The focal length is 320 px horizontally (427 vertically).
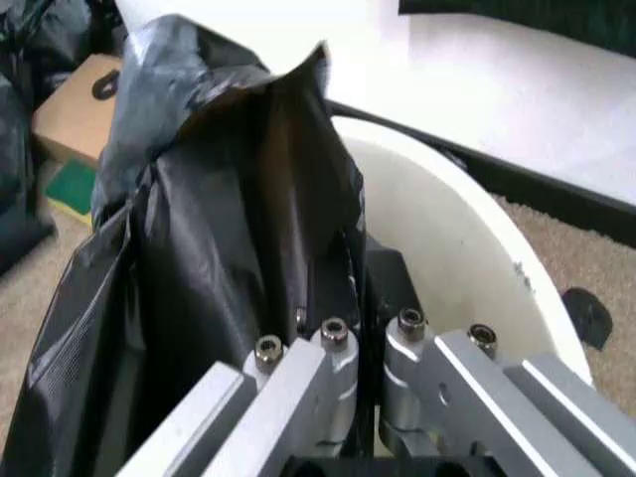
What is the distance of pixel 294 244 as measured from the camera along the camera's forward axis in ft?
0.411

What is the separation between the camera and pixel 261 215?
0.133 meters

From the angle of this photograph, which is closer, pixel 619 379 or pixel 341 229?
pixel 341 229

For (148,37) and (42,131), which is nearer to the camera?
(148,37)

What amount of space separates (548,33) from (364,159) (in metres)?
0.306

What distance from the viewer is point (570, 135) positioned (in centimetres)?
42.1

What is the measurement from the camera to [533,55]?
1.270ft

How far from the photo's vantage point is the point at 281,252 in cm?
12.9

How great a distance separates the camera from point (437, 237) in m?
0.216

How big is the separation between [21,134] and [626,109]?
2.955 ft

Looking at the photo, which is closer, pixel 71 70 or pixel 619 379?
pixel 619 379

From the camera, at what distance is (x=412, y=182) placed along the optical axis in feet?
0.702

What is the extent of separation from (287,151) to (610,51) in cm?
42.6

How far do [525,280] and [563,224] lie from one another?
422mm

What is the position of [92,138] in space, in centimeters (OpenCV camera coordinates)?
(-38.8, -13.5, 56.6)

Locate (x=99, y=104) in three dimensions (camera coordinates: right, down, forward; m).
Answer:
(-0.402, -0.192, 0.604)

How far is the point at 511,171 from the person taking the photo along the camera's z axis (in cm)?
48.7

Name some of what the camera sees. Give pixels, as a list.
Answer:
- bag (209, 248)
